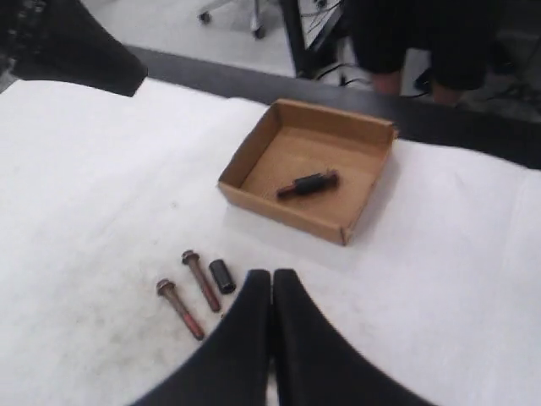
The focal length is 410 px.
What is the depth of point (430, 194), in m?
0.452
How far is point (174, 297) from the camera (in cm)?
42.5
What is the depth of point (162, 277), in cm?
45.1
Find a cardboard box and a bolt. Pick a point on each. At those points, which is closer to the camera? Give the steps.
Cardboard box: at (299, 139), depth: about 53.5 cm
Bolt: at (166, 289), depth: about 42.9 cm
Comparison: 42.9 < 53.5
Closer: bolt
